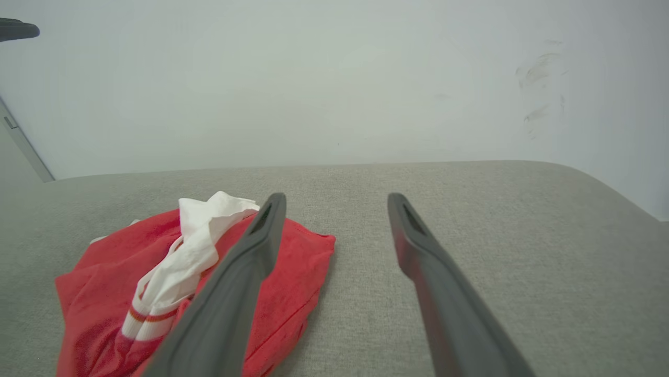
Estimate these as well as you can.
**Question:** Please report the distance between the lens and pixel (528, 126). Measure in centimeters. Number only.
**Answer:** 56.7

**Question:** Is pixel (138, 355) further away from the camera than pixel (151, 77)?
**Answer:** nope

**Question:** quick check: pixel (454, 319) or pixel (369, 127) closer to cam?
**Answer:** pixel (454, 319)

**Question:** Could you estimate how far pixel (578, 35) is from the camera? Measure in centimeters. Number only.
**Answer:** 47.4

